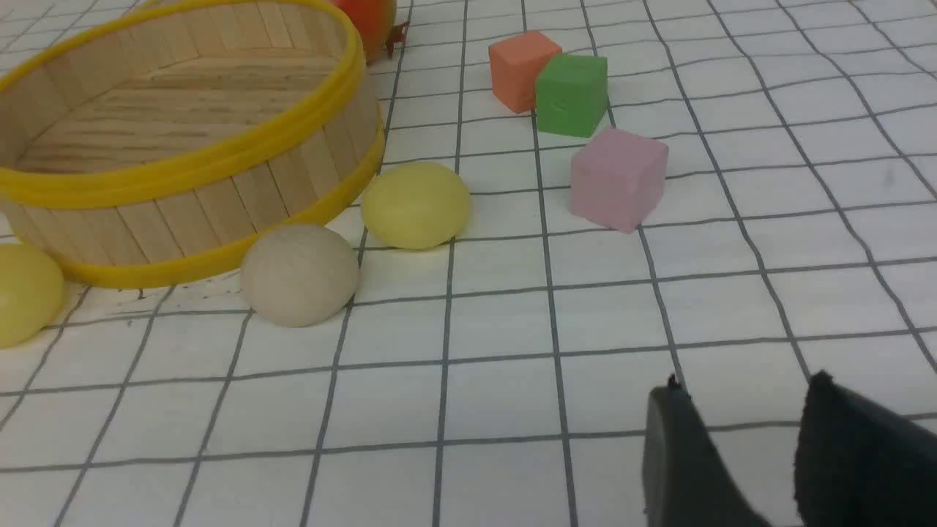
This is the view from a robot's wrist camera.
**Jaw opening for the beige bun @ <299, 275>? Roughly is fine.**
5 cm

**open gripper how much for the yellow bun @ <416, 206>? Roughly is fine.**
5 cm

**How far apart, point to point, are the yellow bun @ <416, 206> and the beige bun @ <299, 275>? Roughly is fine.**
6 cm

